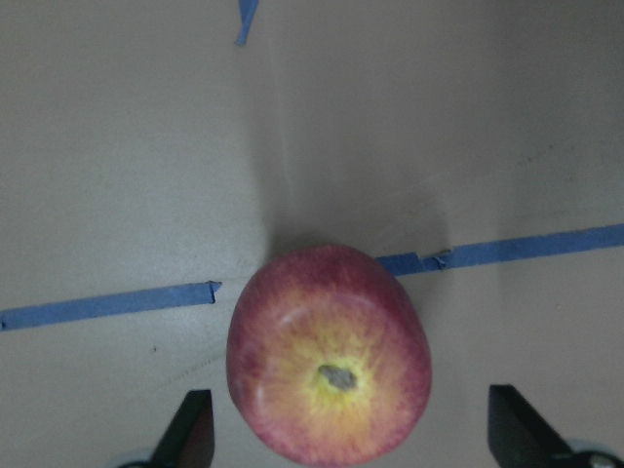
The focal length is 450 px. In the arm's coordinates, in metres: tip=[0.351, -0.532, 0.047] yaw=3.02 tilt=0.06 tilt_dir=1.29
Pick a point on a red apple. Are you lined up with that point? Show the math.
Red apple: at (328, 360)
Going straight down, the gripper lands at: (347, 397)
Offset right in the picture: about -0.007 m
Offset up in the picture: about 0.022 m
Picture right, in the arm's axes = (cos(yaw), sin(yaw)) = (cos(3.02), sin(3.02)) = (-0.993, 0.121)
Picture up, in the arm's axes = (-sin(yaw), cos(yaw)) = (-0.121, -0.993)
Move = offset right * picture right + offset up * picture up = -0.007 * (-0.993, 0.121) + 0.022 * (-0.121, -0.993) = (0.004, -0.023) m
New position = tip + move = (0.351, -0.532) + (0.004, -0.023) = (0.355, -0.555) m
Distance to move = sqrt(0.004^2 + (-0.023)^2) = 0.023 m
Lined up (within 0.02 m)? 0.023 >= 0.02, so no
